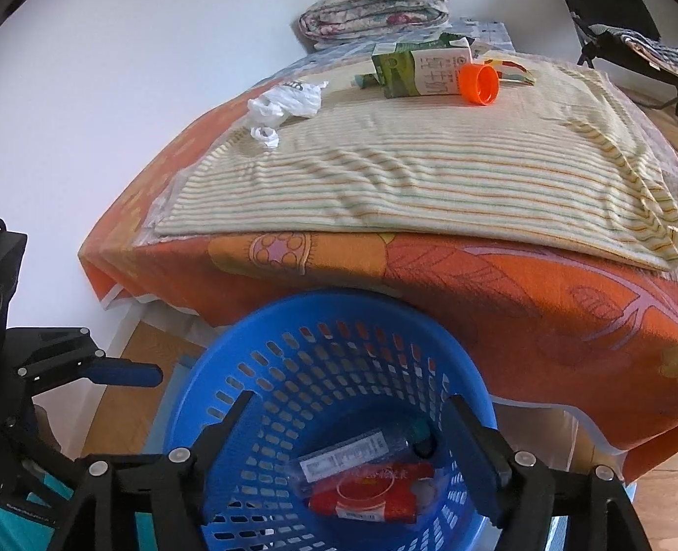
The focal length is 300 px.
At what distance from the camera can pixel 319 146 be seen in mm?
276

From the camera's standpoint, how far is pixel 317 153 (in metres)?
0.27

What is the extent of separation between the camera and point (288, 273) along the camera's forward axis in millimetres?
214

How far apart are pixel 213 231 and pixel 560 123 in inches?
13.40

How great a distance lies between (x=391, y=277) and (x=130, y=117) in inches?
39.78

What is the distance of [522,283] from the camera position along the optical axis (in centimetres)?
13.8

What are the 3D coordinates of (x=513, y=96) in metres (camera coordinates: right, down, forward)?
(0.189, -0.208, 0.255)

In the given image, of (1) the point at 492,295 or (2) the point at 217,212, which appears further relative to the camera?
(2) the point at 217,212

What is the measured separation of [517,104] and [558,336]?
0.25m

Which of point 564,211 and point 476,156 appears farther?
point 476,156

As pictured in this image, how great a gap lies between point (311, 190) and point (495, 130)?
167 mm

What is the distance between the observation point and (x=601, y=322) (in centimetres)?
11.3

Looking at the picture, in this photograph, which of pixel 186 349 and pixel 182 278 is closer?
pixel 182 278

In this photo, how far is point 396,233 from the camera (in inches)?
7.23

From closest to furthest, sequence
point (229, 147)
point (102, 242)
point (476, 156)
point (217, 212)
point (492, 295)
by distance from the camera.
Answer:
point (492, 295)
point (476, 156)
point (217, 212)
point (229, 147)
point (102, 242)

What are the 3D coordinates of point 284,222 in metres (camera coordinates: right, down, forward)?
(-0.041, -0.040, 0.223)

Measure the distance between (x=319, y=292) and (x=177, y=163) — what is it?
50.1 cm

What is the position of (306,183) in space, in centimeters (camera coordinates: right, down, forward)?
(-2.7, -7.7, 24.5)

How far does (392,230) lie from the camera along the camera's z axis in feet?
0.60

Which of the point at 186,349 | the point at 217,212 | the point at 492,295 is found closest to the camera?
the point at 492,295

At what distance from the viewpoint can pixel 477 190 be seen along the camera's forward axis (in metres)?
0.18

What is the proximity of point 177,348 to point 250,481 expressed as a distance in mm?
508

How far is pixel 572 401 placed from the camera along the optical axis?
0.19 metres
